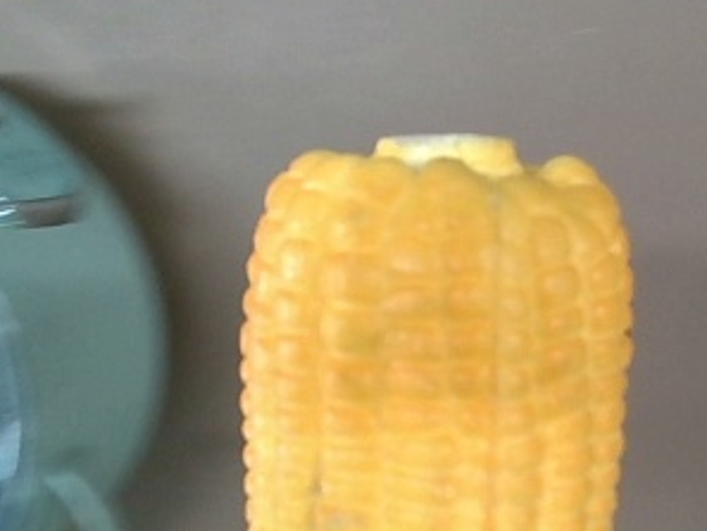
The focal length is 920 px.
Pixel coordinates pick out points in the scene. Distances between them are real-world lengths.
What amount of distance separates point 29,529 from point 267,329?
0.304 metres

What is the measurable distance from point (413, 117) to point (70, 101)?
0.555 feet

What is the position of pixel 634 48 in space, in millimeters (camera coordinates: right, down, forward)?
(129, -100, 415)

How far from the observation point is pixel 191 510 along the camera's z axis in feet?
1.666

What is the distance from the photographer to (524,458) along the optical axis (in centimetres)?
10.7

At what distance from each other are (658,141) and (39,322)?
0.276 metres

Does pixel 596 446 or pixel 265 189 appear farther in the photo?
pixel 265 189

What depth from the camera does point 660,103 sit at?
16.38 inches

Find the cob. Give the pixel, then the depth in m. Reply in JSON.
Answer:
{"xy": [439, 453], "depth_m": 0.107}

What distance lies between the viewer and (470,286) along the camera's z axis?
106 millimetres

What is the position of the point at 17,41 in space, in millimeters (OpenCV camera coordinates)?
(-159, -108, 481)

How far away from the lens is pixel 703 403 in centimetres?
43.5

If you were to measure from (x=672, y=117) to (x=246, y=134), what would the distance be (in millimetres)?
204

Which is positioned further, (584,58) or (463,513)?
(584,58)

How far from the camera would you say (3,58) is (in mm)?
485

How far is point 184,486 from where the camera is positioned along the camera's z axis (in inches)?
19.93

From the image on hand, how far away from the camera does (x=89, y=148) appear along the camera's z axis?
1.586 feet

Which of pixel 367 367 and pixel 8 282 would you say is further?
pixel 8 282
